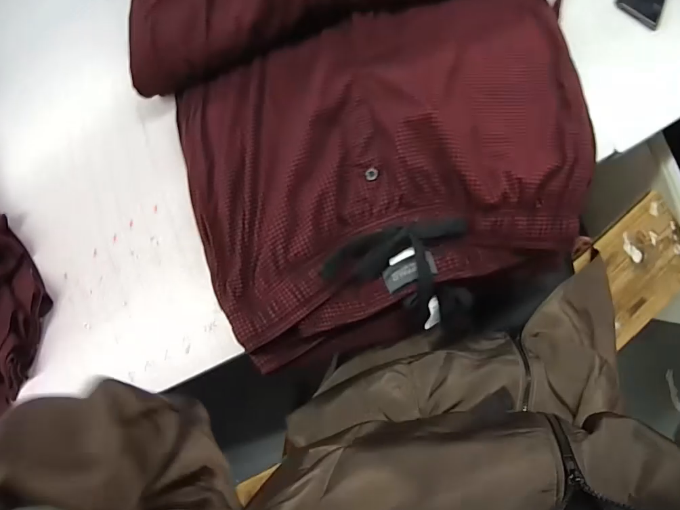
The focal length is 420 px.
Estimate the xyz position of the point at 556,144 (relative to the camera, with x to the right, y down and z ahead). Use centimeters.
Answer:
(21.8, -11.1, 37.2)

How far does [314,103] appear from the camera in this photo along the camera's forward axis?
42.4 cm

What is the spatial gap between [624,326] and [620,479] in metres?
0.49

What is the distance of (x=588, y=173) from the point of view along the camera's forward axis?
14.10 inches

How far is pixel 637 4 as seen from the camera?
40.8 cm

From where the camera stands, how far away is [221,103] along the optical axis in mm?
472

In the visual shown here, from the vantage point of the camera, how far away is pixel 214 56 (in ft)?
1.47

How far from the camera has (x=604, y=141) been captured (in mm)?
407

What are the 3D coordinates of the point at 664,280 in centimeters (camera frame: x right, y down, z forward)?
(56.0, 5.4, 56.5)

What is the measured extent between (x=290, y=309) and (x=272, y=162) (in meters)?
0.16

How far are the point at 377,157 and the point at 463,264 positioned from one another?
0.14 metres

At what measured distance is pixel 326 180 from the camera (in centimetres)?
41.1

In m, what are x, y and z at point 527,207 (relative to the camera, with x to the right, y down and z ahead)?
(0.180, -0.045, 0.371)

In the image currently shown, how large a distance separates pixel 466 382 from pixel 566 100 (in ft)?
1.05

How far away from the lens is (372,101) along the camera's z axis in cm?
42.0

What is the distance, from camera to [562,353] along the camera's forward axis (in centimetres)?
45.2
